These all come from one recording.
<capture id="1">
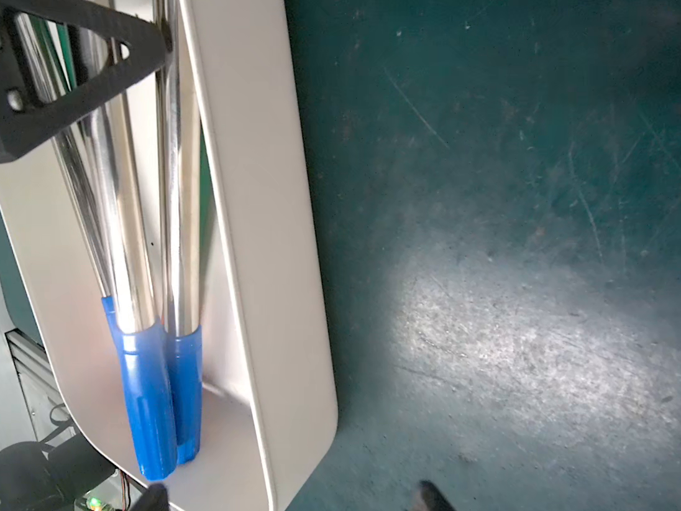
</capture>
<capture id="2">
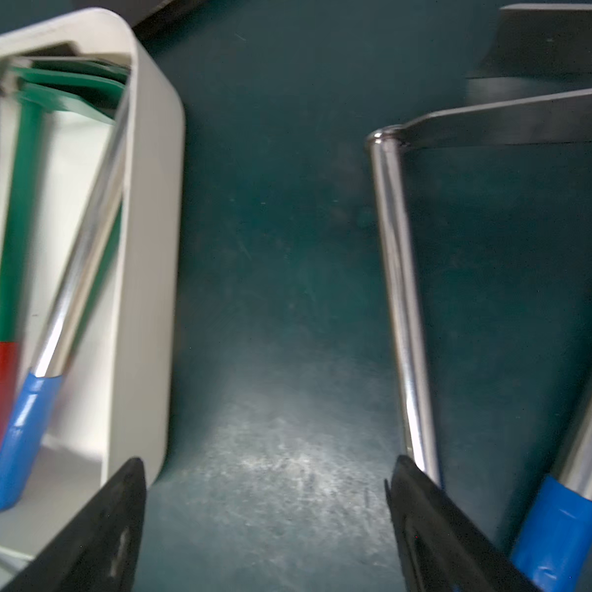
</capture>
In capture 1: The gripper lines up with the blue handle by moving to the left.
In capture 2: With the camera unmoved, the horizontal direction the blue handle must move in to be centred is right.
